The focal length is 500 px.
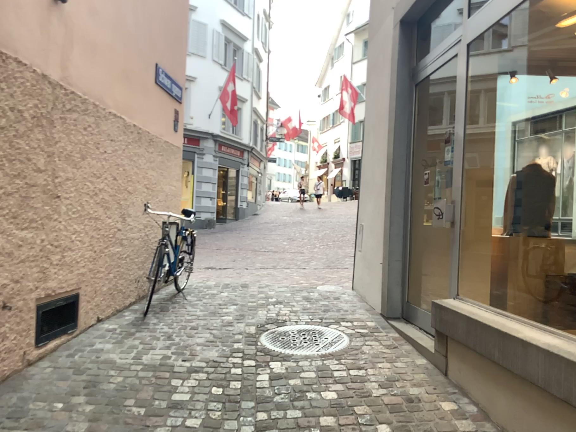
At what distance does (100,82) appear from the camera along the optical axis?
4143 mm

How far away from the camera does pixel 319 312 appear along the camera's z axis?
4.95m

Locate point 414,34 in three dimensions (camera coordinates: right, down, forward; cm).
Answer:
(113, -162, 455)

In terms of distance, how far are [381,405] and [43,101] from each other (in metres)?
2.85

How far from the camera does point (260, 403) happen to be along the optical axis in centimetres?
292

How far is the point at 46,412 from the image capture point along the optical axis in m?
2.63

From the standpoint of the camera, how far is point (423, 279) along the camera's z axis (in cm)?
460

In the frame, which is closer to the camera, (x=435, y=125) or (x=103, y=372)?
(x=103, y=372)

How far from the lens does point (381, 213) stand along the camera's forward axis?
189 inches

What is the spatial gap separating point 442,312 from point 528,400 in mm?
884

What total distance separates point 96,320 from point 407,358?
2620 mm

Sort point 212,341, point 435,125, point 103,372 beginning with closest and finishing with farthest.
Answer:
point 103,372 → point 212,341 → point 435,125

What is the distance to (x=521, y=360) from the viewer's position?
7.55 ft

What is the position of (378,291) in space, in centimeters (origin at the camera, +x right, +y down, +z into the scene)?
(86, 71, 477)

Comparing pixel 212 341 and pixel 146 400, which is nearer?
pixel 146 400

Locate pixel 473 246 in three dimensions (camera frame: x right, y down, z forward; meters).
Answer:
(1.75, 0.29, 4.79)

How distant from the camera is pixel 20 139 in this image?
10.0 ft

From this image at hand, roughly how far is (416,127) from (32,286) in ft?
11.2

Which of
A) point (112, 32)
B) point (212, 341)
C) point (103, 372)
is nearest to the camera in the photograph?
point (103, 372)

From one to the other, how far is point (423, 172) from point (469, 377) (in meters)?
2.25

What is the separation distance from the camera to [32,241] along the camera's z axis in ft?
10.5

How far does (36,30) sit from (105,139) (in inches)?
47.9

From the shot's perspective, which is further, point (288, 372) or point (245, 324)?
point (245, 324)
